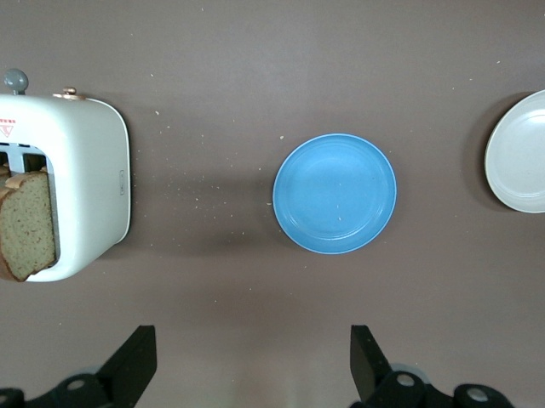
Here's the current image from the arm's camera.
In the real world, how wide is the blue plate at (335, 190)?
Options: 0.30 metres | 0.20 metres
0.20 metres
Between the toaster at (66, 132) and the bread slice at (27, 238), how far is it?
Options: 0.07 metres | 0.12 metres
0.12 metres
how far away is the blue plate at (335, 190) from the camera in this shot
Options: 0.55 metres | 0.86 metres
0.55 metres
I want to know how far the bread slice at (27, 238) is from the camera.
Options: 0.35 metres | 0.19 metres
0.35 metres
